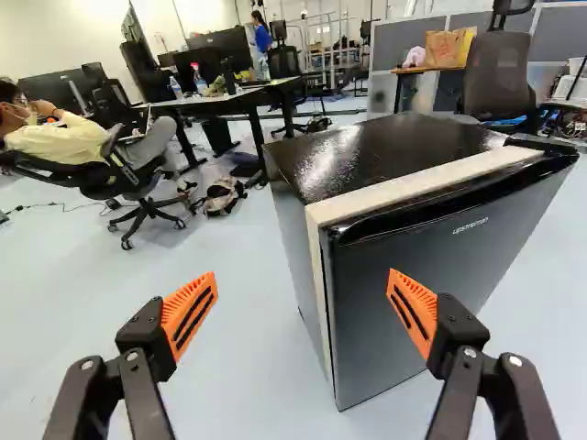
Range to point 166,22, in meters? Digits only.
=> 4.73
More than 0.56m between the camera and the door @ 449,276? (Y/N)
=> N
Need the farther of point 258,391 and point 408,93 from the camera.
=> point 408,93
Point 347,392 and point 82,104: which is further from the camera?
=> point 82,104
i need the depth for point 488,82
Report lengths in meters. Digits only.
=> 1.20
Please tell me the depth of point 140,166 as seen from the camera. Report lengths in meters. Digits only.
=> 1.29
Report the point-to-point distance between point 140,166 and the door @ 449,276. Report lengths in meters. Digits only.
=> 1.60
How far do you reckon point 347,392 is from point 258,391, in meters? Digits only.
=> 0.37
